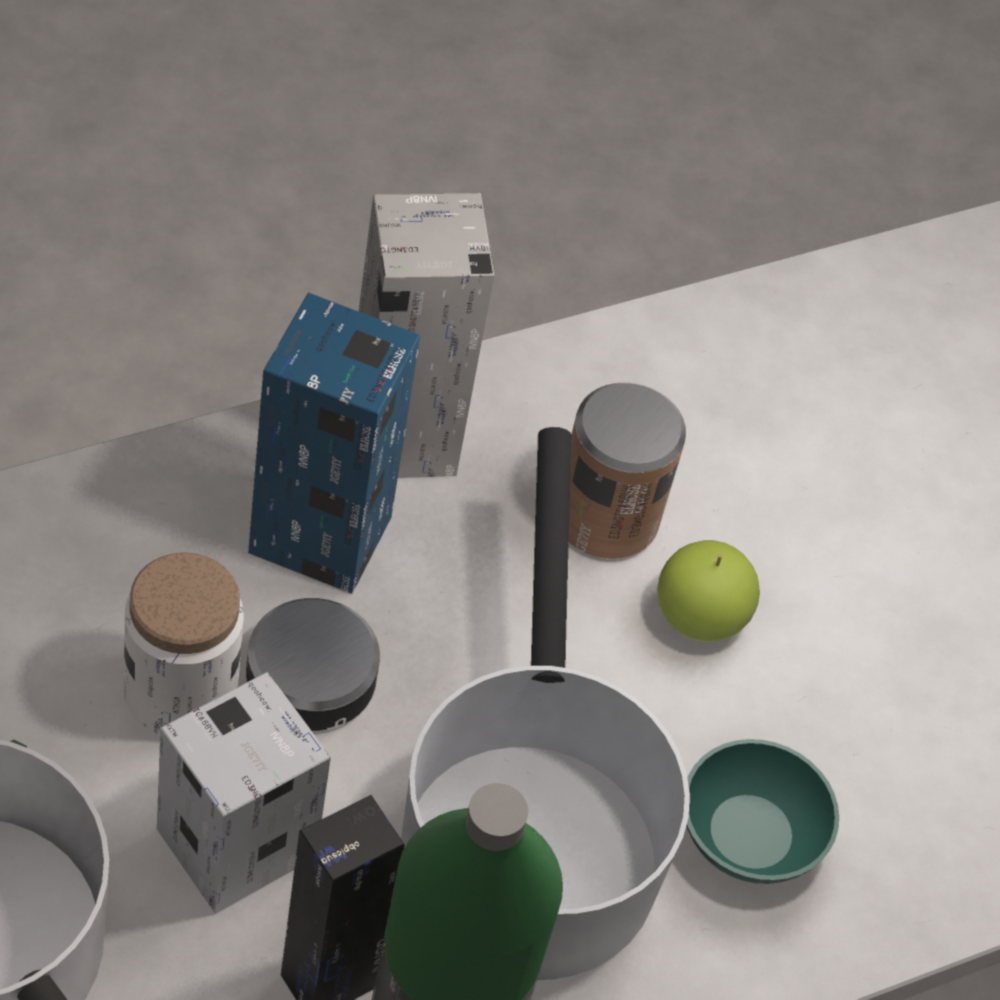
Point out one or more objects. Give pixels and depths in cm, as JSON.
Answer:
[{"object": "box", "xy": [437, 303], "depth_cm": 166.4}, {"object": "can", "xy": [622, 468], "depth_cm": 171.0}]

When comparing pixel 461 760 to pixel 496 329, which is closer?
pixel 461 760

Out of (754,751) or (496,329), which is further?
(496,329)

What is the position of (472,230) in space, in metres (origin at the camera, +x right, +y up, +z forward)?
(-0.017, 0.171, 1.666)

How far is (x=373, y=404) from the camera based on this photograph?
1.597 m

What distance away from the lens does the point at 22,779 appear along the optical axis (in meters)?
1.575

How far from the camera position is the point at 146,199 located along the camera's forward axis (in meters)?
2.785

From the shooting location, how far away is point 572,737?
1.682 meters

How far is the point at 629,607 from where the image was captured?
177.7 centimetres

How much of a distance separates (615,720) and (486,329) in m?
1.141

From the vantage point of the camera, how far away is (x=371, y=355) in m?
1.619

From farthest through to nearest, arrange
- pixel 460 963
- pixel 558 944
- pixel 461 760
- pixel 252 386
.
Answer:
pixel 252 386 → pixel 461 760 → pixel 558 944 → pixel 460 963

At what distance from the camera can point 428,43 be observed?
2971 millimetres

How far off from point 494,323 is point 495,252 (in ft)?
0.321

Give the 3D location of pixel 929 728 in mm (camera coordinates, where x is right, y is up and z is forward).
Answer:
(286, -152, 1750)

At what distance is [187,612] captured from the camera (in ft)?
5.233

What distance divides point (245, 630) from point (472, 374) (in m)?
0.225

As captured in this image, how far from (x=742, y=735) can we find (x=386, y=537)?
27.6 centimetres
